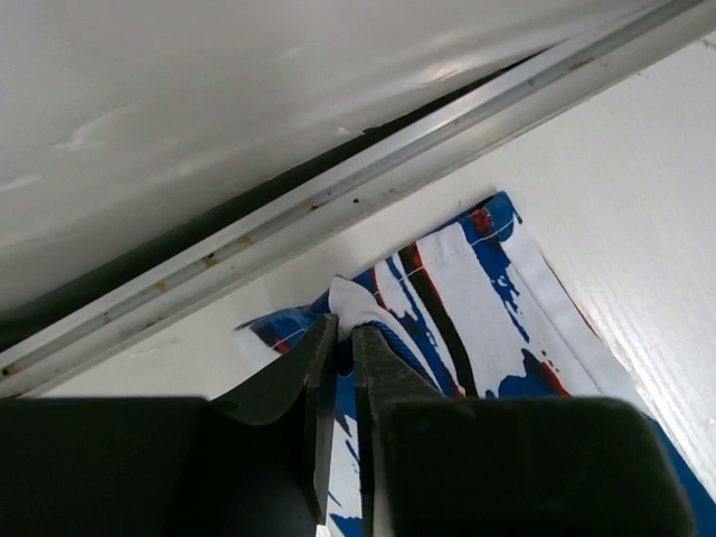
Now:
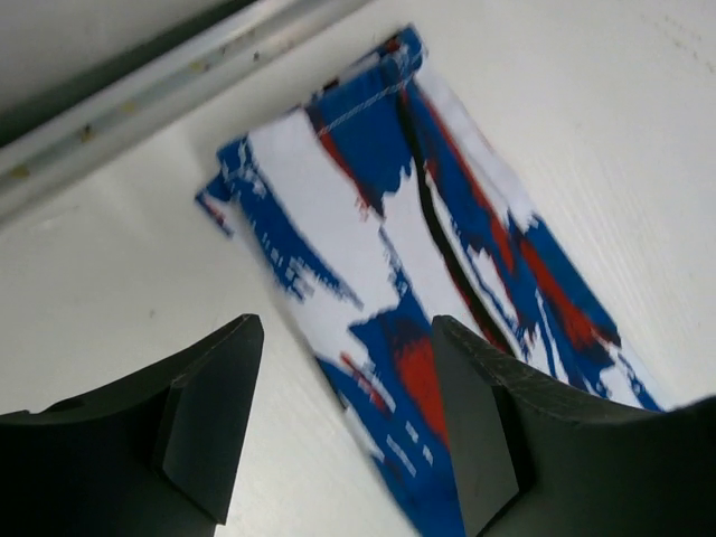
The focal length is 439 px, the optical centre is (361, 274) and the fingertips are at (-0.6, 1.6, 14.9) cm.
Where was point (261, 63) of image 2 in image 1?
[362, 206]
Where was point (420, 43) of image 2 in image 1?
[512, 210]
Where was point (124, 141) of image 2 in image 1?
[237, 270]
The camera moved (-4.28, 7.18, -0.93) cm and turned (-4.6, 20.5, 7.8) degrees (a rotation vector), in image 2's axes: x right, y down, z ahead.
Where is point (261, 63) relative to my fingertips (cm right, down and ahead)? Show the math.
Match in image 1: (362, 206)
Lens distortion: small
Without the rotation = (362, 206) rotated by (4.6, -20.5, -7.8) degrees = (184, 175)
Parallax in y = 175 - 63 = 112 px
Pixels from centre = 175 - 274 = -99 px
Depth = (focal length * move down - pixels from centre * move ahead) / parallax = (439 * 7.18 - (-99) * (-0.93)) / 112 = (3152.02 - 92.07) / 112 = 3059.95 / 112 = 27.3 cm
Right of the camera ~ -6.3 cm
Down from the camera ~ -13.3 cm
Offset = (right, down, depth) - fingertips = (-6.3, -13.3, 27.3) - (-0.6, 1.6, 14.9) = (-5.7, -14.9, 12.4) cm
If I closed now, would that point be between the fingertips? no
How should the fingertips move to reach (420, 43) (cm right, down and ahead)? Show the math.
Match in image 1: (512, 210)
Lens distortion: small
Without the rotation = (512, 210) rotated by (4.6, -20.5, -7.8) degrees = (339, 169)
Parallax in y = 169 - 43 = 126 px
Pixels from centre = 169 - 274 = -105 px
Depth = (focal length * move down - pixels from centre * move ahead) / parallax = (439 * 7.18 - (-105) * (-0.93)) / 126 = (3152.02 - 97.65) / 126 = 3054.37 / 126 = 24.2 cm
Right of the camera ~ 3.3 cm
Down from the camera ~ -12.9 cm
Offset = (right, down, depth) - fingertips = (3.3, -12.9, 24.2) - (-0.6, 1.6, 14.9) = (3.9, -14.5, 9.3) cm
If I closed now, would that point be between the fingertips? no
